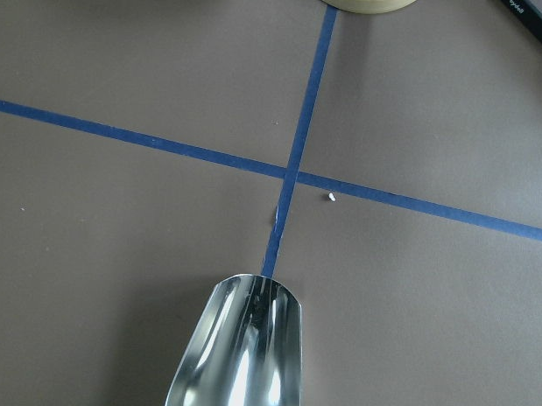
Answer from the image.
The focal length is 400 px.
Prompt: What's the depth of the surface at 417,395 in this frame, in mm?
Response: approximately 328 mm

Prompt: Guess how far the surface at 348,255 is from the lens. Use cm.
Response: approximately 34.0 cm

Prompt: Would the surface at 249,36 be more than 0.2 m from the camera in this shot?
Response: yes

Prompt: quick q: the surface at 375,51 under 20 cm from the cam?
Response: no

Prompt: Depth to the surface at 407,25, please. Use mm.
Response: approximately 361 mm

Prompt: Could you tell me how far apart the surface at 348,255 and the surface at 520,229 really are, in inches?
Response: approximately 5.8 in

